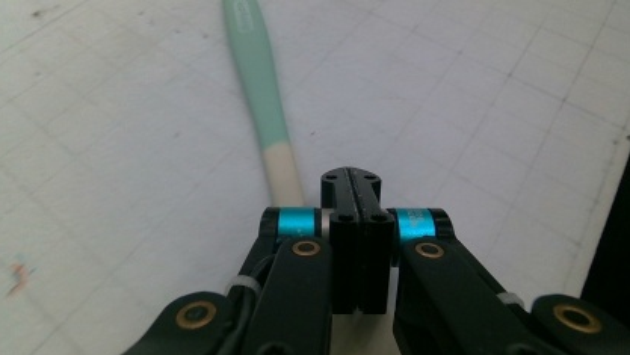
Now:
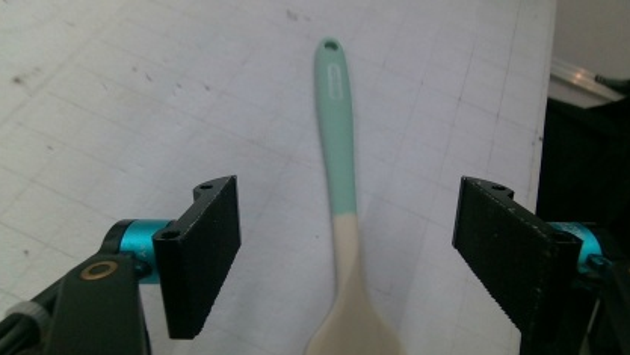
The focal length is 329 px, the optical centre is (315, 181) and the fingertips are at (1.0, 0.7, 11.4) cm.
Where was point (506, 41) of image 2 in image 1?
[598, 14]
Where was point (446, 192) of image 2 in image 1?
[461, 183]
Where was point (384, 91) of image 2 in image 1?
[407, 57]
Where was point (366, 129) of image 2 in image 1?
[371, 94]
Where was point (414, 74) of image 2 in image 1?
[452, 42]
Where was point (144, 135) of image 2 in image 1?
[126, 73]
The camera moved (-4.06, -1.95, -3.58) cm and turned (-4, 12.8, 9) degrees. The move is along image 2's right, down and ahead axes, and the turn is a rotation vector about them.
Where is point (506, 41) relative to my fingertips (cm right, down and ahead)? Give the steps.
Same point in image 1: (598, 14)
Lens distortion: small
Without the rotation = (598, 14) rotated by (4, -12.8, -9) degrees = (471, -23)
Parallax in y = -23 - 41 = -64 px
Pixels from centre = -23 - 181 = -204 px
Depth = (focal length * move down - pixels from centre * move ahead) / parallax = (329 * (-1.95) - (-204) * (-3.58)) / (-64) = (-641.55 - 730.32) / (-64) = -1371.87 / (-64) = 21.4 cm
Right of the camera ≈ 12.6 cm
Down from the camera ≈ -9.2 cm
Offset = (right, down, depth) - fingertips = (12.6, -9.2, 21.4) - (1.0, 0.7, 11.4) = (11.6, -9.9, 10.0) cm
Between the fingers? no
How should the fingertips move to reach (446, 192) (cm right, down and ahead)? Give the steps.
Same point in image 1: (461, 183)
Lens distortion: small
Without the rotation = (461, 183) rotated by (4, -12.8, -9) degrees = (377, 145)
Parallax in x = 377 - 446 = -69 px
Pixels from centre = 377 - 315 = 62 px
Depth = (focal length * move right - pixels from centre * move ahead) / parallax = (329 * (-4.06) - 62 * (-3.58)) / (-69) = (-1335.74 - (-221.96)) / (-69) = -1113.78 / (-69) = 16.1 cm
Right of the camera = (x - centre x) * depth / focal length = (446 - 315) * 16.1 / 329 = 6.4 cm
Down from the camera = (y - centre y) * depth / focal length = (192 - 181) * 16.1 / 329 = 0.5 cm
Offset = (right, down, depth) - fingertips = (6.4, 0.5, 16.1) - (1.0, 0.7, 11.4) = (5.4, -0.2, 4.7) cm
Between the fingers? no
